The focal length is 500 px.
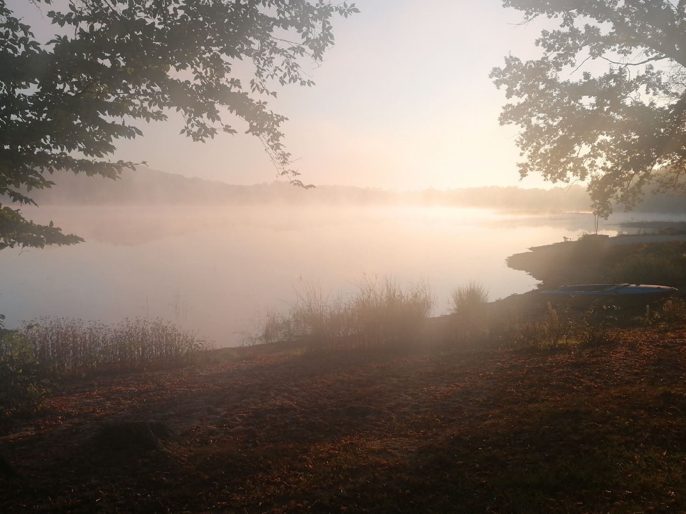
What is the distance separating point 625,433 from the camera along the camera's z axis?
502 cm

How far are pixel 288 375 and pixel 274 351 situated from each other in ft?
12.7

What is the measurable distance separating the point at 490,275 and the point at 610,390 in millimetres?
28009

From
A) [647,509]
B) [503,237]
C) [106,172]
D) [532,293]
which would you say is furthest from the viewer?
[503,237]

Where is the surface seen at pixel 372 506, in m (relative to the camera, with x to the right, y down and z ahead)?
(0.23, 1.97, 3.96)

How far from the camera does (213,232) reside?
71312 mm

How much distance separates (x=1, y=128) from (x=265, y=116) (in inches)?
118

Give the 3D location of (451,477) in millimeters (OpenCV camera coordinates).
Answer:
(939, 1909, 4328)

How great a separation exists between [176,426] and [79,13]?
4992 millimetres

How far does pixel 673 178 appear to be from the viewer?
12.6 metres

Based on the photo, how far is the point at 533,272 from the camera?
33.3 meters

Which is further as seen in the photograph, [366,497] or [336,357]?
[336,357]

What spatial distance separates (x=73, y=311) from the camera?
21.5 metres

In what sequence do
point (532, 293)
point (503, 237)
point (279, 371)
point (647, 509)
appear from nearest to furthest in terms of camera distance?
1. point (647, 509)
2. point (279, 371)
3. point (532, 293)
4. point (503, 237)

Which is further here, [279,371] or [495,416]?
[279,371]

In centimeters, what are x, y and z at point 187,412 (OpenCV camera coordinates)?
(-208, 208, 670)

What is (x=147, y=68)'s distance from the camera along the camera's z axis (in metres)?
5.69

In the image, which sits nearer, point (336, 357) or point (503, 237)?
point (336, 357)

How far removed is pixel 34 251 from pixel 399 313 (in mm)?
44101

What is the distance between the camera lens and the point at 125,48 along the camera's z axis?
549 centimetres

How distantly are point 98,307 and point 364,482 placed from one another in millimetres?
21465

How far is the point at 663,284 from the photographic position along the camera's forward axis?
1858 cm

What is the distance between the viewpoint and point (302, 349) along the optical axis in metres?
12.4
